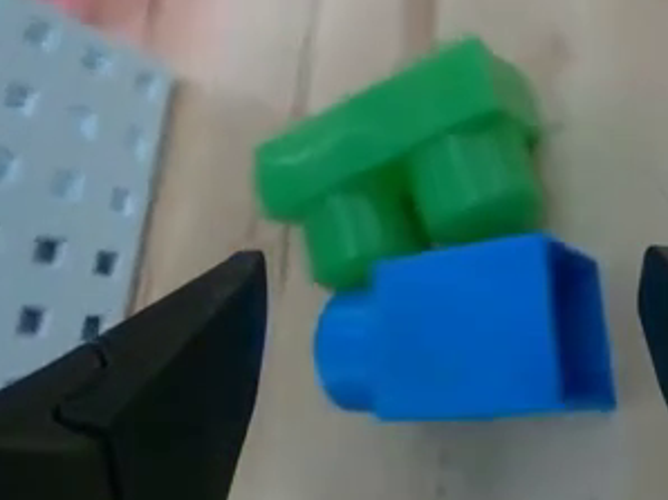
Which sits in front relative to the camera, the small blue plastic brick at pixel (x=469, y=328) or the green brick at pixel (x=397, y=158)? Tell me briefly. I'd say the small blue plastic brick.
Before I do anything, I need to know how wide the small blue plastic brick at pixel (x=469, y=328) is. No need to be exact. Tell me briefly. I'd say 31 millimeters.
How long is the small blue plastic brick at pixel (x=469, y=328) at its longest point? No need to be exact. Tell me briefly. 61 millimeters end to end.
